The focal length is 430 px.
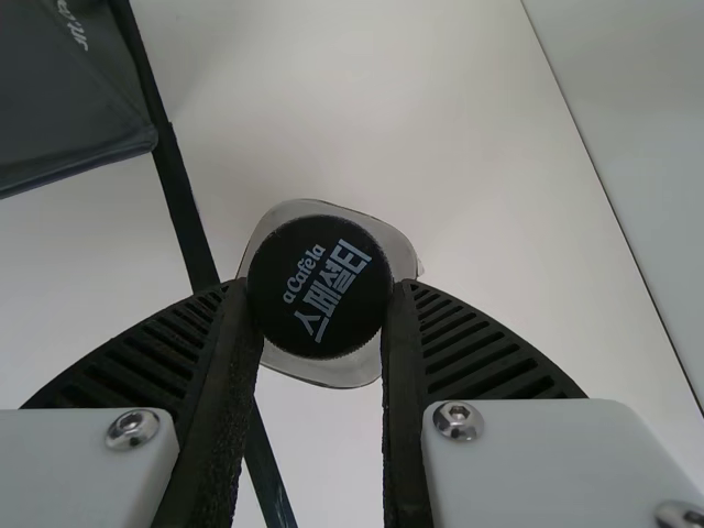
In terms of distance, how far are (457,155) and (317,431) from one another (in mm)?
224

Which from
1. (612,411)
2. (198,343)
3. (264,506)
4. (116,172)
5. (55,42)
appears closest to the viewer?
(612,411)

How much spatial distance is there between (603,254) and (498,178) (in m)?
0.099

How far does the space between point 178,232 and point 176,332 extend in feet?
0.739

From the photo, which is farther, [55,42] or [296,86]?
[296,86]

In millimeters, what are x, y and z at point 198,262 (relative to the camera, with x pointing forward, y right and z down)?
(299, -107, -1)

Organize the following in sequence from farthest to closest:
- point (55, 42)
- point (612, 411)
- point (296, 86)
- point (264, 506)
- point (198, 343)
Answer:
point (296, 86) → point (264, 506) → point (55, 42) → point (198, 343) → point (612, 411)

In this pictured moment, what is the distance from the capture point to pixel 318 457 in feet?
0.937

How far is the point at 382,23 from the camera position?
343 mm

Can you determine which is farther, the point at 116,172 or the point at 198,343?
the point at 116,172

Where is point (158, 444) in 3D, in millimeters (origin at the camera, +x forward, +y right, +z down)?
(61, -28, 26)

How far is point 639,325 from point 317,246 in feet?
1.026

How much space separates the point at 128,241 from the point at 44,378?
0.338ft

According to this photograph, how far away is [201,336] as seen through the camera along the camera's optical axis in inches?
3.70

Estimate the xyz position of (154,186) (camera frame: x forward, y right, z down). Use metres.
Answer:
(0.305, -0.141, -0.055)

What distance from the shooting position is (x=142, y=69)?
0.319 metres

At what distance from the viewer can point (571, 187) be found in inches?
13.16

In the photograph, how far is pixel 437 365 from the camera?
8.5cm

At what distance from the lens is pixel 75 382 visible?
0.253 feet

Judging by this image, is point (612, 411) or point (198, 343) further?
point (198, 343)

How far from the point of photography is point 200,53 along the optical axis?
32.5cm

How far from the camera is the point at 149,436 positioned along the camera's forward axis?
62 mm

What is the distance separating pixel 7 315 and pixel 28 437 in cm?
28.6
